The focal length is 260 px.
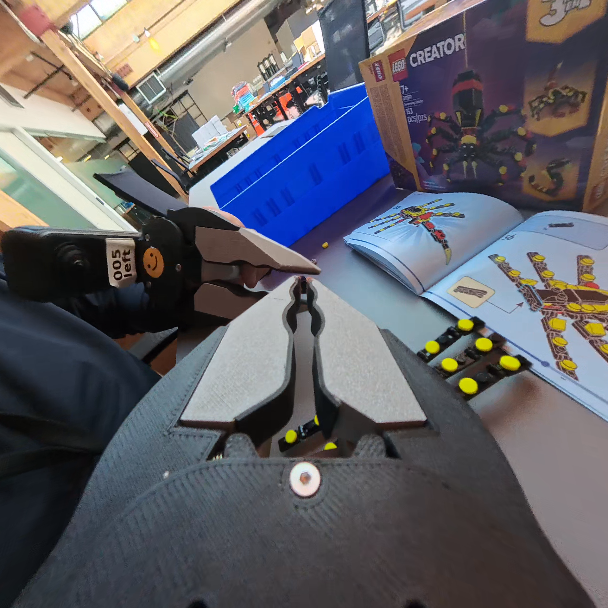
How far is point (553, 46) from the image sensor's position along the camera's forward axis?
13.8cm

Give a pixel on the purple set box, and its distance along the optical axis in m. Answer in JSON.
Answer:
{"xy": [493, 108], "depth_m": 0.181}

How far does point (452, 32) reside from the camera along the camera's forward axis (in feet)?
0.56

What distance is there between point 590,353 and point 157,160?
16.493 feet

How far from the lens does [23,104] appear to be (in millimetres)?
4154

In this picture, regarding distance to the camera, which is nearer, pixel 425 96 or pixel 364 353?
pixel 364 353

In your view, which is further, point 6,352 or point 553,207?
point 6,352

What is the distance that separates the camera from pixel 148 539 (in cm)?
4.2

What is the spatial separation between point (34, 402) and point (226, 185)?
41.7cm

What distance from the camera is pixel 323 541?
4.2cm

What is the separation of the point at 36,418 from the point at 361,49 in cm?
159.3

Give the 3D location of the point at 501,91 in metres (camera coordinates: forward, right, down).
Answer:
(0.170, 0.132, -0.141)

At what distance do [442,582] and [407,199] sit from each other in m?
0.33

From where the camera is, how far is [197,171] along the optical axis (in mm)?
3109

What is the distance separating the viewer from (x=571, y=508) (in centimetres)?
10.5

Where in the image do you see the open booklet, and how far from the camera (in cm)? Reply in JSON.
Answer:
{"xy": [493, 263], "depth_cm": 18.3}

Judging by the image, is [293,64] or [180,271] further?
[293,64]

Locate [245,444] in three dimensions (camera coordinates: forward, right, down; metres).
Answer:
(0.058, -0.013, 0.032)

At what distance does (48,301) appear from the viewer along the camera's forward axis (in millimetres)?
153
